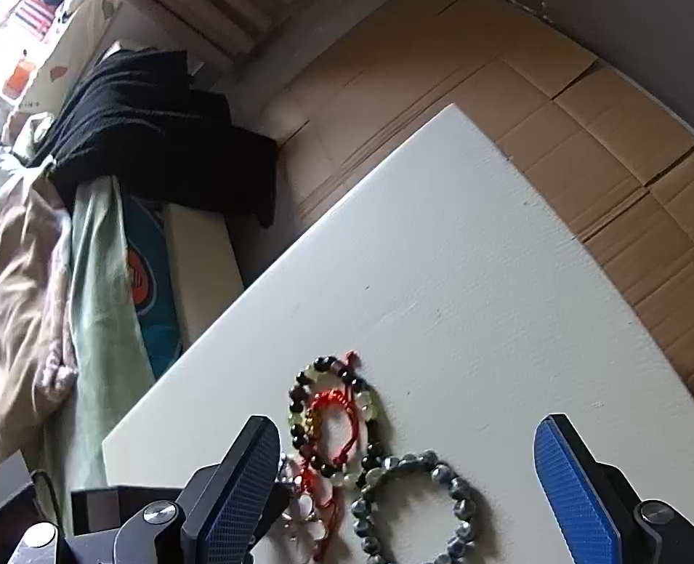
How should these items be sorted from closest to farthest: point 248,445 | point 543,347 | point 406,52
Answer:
point 248,445
point 543,347
point 406,52

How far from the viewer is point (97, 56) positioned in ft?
4.21

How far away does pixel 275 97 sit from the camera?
1.26 m

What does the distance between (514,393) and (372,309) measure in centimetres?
8.9

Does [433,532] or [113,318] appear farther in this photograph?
[113,318]

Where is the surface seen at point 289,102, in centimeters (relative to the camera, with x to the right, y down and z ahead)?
(-17.3, -51.1, 120.0)

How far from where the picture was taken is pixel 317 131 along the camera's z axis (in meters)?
1.07

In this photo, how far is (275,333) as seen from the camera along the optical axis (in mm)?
276

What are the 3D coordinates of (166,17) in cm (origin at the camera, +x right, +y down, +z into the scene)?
(-61.5, -86.2, 119.3)

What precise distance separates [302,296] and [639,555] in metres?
0.23

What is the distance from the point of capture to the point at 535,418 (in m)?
0.17

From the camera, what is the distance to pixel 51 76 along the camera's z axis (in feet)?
4.16

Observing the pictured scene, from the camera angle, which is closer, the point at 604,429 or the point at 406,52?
the point at 604,429

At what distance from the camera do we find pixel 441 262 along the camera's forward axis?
0.710 ft

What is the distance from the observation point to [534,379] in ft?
0.56

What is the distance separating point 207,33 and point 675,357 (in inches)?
61.75

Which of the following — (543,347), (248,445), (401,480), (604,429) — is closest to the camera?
(248,445)

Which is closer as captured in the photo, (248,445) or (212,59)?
(248,445)

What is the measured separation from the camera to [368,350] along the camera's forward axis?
0.23m

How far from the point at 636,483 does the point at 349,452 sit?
13.9 centimetres

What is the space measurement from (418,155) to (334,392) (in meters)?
0.14

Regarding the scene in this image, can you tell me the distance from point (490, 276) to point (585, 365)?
6.1 cm

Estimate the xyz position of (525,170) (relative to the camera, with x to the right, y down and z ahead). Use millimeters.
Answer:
(295, -191, 692)
